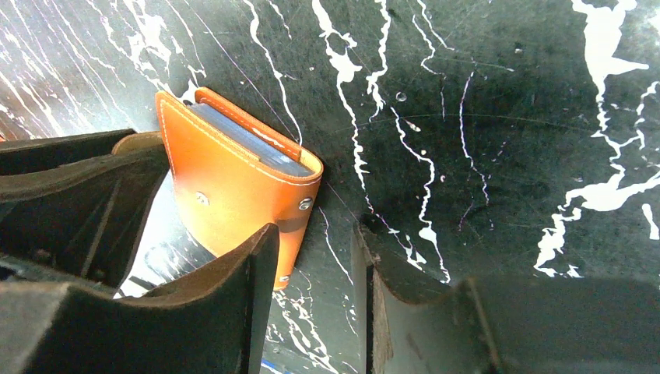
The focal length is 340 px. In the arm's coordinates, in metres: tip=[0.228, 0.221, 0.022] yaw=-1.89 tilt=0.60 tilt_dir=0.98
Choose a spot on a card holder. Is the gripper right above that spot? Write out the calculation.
Card holder: at (236, 195)
Spot straight below the gripper: (327, 214)
Gap right in the picture ~ -0.034 m
Gap up in the picture ~ 0.011 m
Picture right, in the arm's axes = (cos(yaw), sin(yaw)) = (cos(-1.89), sin(-1.89)) = (-0.314, -0.949)
Picture up, in the arm's axes = (-sin(yaw), cos(yaw)) = (0.949, -0.314)
Move = gap right * picture right + gap up * picture up = -0.034 * (-0.314, -0.949) + 0.011 * (0.949, -0.314) = (0.021, 0.029) m
Goal = tip + move = (0.228, 0.221) + (0.021, 0.029) = (0.249, 0.250) m
Distance to move = sqrt(0.021**2 + 0.029**2) = 0.036 m
Lined up (within 0.02 m)? 0.036 >= 0.02, so no
